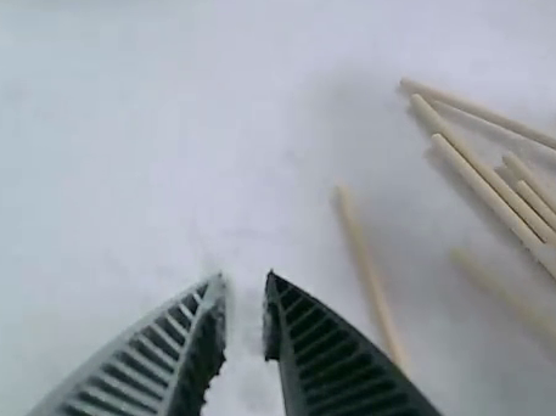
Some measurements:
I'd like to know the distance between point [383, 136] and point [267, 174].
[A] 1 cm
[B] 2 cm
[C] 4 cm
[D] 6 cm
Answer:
D
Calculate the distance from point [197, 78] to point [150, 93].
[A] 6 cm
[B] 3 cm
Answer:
B
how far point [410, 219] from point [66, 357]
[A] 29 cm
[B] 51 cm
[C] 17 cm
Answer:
C
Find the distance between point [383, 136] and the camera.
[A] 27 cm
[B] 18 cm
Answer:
A
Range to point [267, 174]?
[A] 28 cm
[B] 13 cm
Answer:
A
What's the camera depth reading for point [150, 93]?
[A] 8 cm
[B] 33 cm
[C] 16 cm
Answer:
B
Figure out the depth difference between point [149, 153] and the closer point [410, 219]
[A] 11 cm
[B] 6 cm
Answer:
B
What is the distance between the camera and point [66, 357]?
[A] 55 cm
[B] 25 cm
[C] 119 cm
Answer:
B
